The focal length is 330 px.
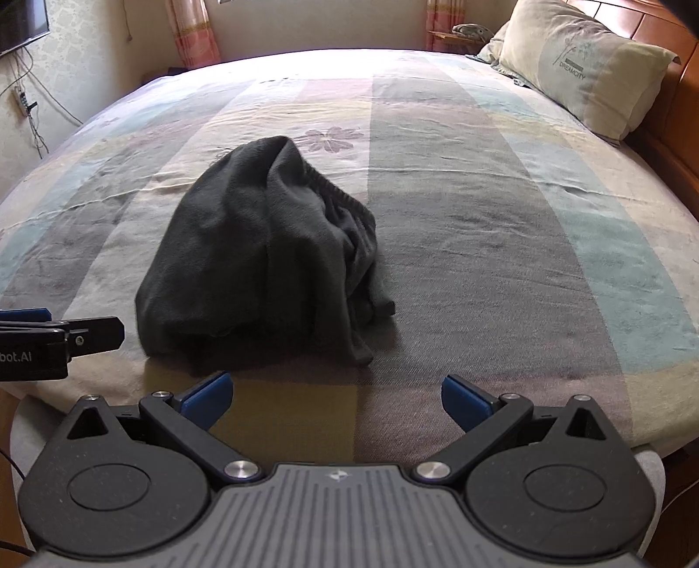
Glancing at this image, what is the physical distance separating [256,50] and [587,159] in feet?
8.193

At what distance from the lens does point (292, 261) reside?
18.5 cm

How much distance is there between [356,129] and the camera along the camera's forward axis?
1.623ft

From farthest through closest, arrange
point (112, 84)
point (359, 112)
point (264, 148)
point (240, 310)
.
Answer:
point (112, 84) > point (359, 112) > point (264, 148) > point (240, 310)

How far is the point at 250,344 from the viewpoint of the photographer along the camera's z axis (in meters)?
0.242

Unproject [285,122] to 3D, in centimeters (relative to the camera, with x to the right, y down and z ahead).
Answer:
(-10.0, -33.0, 53.8)

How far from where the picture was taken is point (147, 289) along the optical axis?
208 mm

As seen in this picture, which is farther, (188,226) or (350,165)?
(350,165)

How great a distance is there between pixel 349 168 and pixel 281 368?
0.292m

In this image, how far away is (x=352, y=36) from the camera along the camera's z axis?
183.7 cm

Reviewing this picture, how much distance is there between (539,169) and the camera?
40.8 centimetres

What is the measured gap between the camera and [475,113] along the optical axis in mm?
549

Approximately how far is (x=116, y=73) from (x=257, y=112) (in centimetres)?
217.0

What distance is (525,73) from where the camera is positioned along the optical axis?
29.61 inches

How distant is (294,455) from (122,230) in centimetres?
36.8

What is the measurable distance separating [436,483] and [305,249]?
150 millimetres

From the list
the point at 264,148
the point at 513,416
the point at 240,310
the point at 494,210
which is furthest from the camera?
the point at 494,210

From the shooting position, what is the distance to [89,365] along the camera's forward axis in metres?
0.245

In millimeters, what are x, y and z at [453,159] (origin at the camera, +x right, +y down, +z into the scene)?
(165, -204, 421)

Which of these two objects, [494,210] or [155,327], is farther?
[494,210]

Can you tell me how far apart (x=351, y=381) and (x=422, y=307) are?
0.088 metres

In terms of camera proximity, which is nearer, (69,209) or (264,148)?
(264,148)

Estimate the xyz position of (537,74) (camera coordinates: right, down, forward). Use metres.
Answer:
(0.610, -0.697, 0.679)
